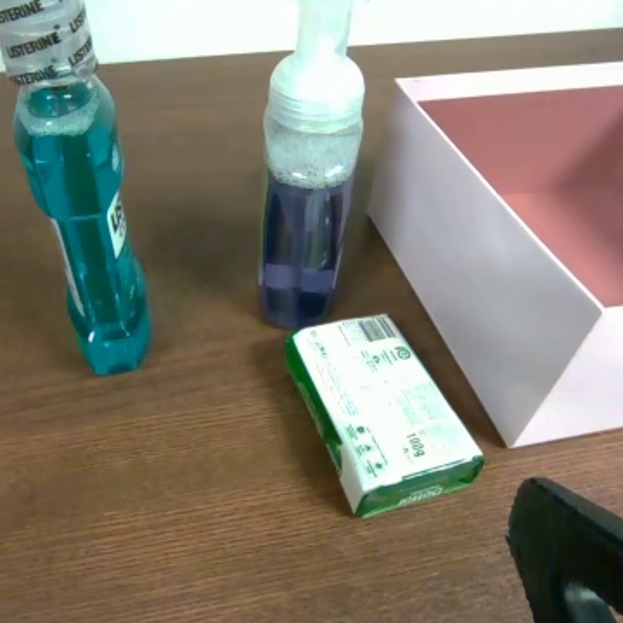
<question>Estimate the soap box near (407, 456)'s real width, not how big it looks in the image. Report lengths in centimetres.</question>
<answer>Approximately 5.6 centimetres.</answer>
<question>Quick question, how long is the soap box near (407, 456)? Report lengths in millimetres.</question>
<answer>Approximately 90 millimetres.</answer>
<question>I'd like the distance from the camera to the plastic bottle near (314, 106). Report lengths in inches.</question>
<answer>Approximately 9.2 inches.</answer>
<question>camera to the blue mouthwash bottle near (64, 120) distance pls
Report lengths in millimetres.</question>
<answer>Approximately 194 millimetres.</answer>
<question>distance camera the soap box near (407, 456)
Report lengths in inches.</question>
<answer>Approximately 8.9 inches.</answer>
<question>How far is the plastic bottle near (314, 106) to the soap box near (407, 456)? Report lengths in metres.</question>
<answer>Approximately 0.148 metres.</answer>
